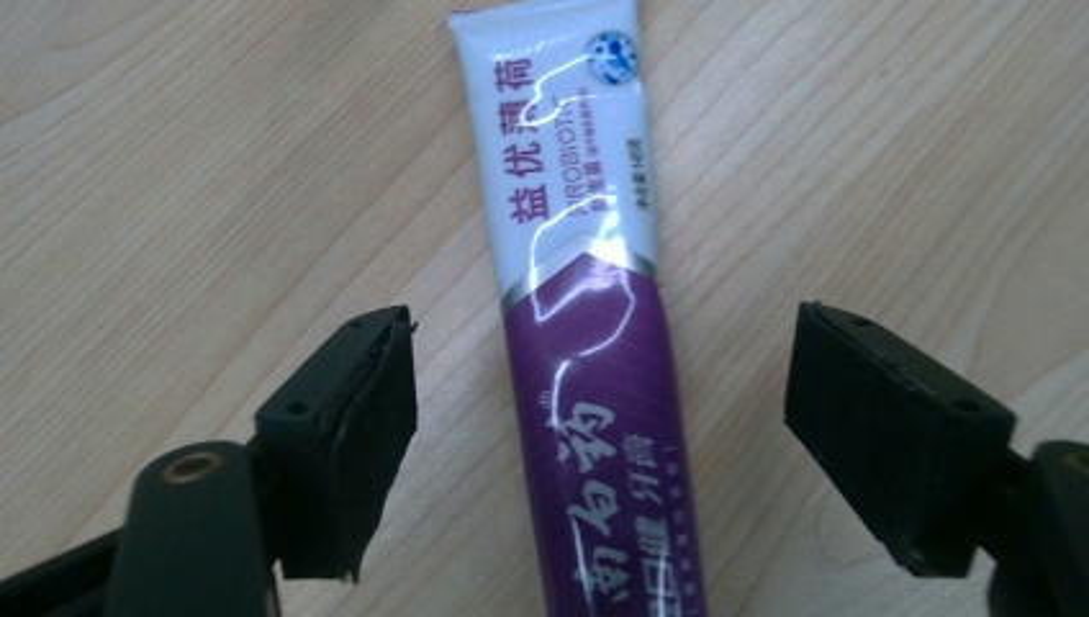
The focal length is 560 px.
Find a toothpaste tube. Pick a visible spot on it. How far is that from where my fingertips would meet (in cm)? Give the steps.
Where the fingertips would meet: pixel (592, 345), depth: about 11.4 cm
Toothpaste tube: pixel (592, 348), depth: about 11.1 cm
Forward = object depth - fingertip depth = 11.1 - 11.4 = -0.3 cm
Right of the fingertips: about 0.0 cm
Down from the fingertips: about 0.0 cm
Straight-line distance = sqrt(forward^2 + right^2 + down^2) = sqrt((-0.3)^2 + 0.0^2 + 0.0^2) = 0.3 cm
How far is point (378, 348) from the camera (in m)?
0.083
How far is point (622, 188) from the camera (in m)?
0.117
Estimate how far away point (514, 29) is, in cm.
12.7
